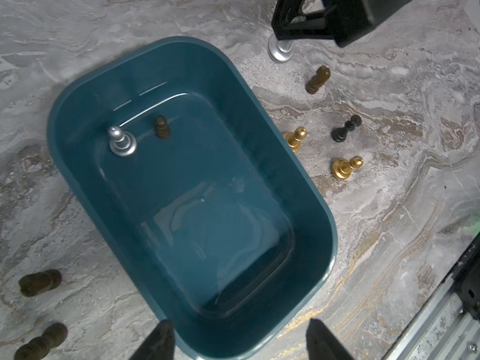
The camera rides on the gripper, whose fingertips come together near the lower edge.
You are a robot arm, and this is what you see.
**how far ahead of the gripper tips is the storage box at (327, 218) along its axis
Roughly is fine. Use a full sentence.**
Moving straight along its axis, the tool tip reaches the level of the storage box after 0.12 m.

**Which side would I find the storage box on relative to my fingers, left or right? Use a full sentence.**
In the photo, the storage box is found to the right of the gripper.

